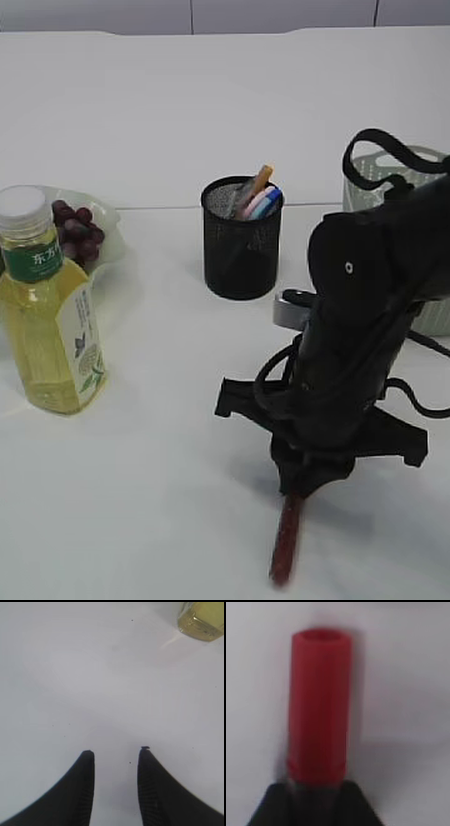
<question>From this vantage point, how far off is the red colored glue stick at <320, 707>? I need it in cm. A rough figure will do. Say it as you would aloud.</question>
<answer>ten centimetres</answer>
<question>Give the depth of the surface at <366, 725> relative to the camera. I need it in cm. A rough figure will do. Say it as you would aloud.</question>
<answer>eleven centimetres</answer>
<question>The surface at <242, 798> — depth? I need it in cm. A rough figure will do. Say it as you would aloud.</question>
<answer>twelve centimetres</answer>
<question>At what distance from the camera does the surface at <416, 702> appear? I need it in cm. A rough figure will do. Say it as you would aloud.</question>
<answer>eleven centimetres</answer>
<question>For this image, is the surface at <270, 759> less than 7 centimetres away from the camera? True or false?</question>
<answer>false</answer>
